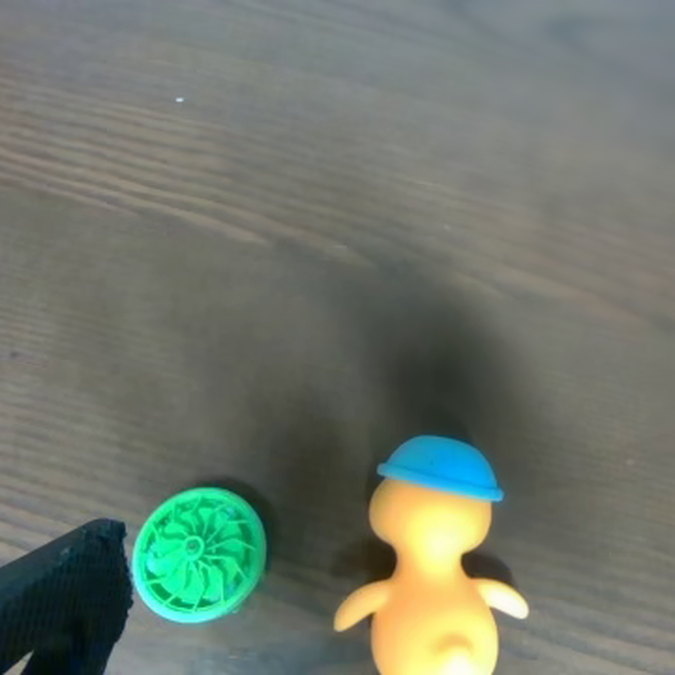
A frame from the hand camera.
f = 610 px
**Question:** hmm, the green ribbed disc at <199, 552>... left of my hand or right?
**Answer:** Going by the photo, left.

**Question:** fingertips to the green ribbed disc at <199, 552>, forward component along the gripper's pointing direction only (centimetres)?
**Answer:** Around 10.9 cm forward.

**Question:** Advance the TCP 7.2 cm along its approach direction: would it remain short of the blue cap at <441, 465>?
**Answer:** yes

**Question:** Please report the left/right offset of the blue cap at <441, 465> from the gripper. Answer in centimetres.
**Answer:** Approximately 1.3 cm to the right.

